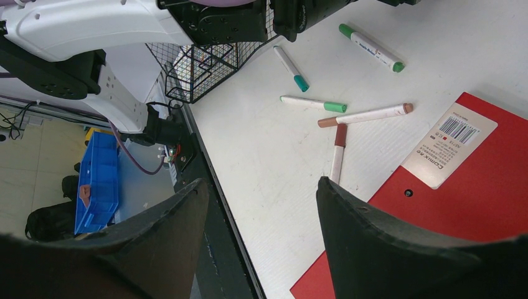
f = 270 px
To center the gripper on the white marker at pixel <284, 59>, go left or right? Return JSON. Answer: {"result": "right"}
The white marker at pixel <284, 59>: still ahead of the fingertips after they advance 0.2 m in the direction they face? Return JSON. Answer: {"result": true}
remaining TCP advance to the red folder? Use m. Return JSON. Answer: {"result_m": 0.031}
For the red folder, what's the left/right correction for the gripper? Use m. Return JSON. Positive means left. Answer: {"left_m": -0.190}
